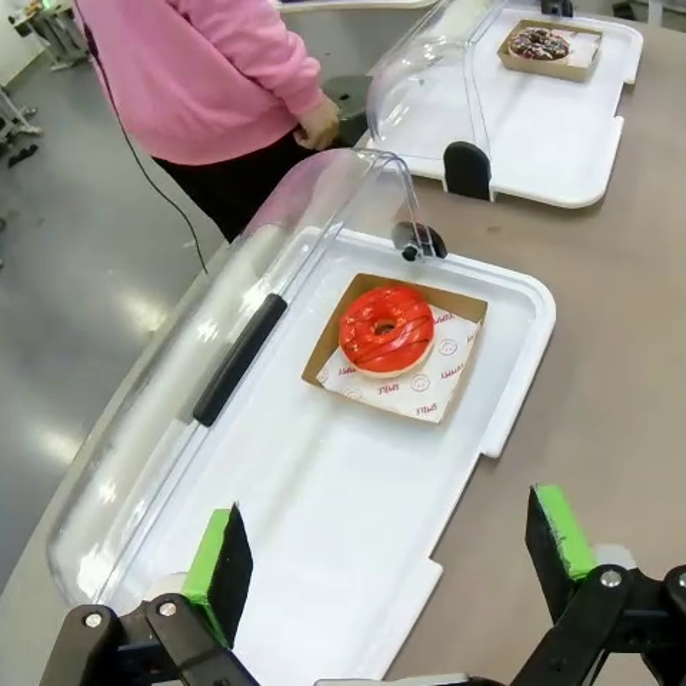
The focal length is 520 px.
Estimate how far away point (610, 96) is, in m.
0.605
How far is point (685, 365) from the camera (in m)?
0.430
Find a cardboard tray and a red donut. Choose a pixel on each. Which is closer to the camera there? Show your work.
Cardboard tray: pixel (562, 67), depth ~ 62.7 cm
Red donut: pixel (388, 325), depth ~ 49.4 cm
Comparison: 49.4 < 62.7
Closer: red donut
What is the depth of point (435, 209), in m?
0.590
